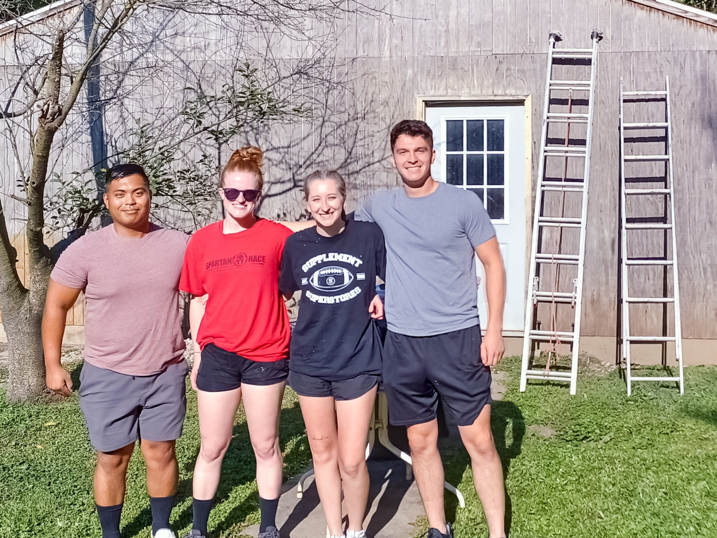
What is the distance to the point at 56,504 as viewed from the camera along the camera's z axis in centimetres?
443

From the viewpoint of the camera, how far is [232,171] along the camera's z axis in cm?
347

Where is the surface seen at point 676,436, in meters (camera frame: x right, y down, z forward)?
(2.14, 1.12, 5.37)

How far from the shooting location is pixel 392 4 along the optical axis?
762cm

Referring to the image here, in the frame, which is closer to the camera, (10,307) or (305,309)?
(305,309)

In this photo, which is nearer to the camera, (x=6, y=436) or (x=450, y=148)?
(x=6, y=436)

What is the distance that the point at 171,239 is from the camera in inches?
144

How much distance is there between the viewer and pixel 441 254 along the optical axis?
3.39m

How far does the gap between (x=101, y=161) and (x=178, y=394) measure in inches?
198

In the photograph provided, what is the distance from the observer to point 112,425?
359 centimetres

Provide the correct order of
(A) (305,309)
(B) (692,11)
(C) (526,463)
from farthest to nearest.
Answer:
(B) (692,11)
(C) (526,463)
(A) (305,309)

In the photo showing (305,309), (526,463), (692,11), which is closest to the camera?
(305,309)

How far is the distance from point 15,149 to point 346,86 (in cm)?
322

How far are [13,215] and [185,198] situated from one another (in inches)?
80.4

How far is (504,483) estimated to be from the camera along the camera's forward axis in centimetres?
457

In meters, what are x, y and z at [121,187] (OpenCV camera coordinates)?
(-1.03, -0.35, 3.48)

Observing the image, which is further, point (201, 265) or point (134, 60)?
point (134, 60)

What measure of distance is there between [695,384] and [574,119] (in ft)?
8.49

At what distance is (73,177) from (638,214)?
5.54 metres

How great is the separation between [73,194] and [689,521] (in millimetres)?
5703

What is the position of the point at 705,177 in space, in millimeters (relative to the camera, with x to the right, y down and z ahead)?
(3179, -843, 7253)

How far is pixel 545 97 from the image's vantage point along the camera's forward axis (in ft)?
24.0

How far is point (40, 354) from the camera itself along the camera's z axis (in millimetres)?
6547
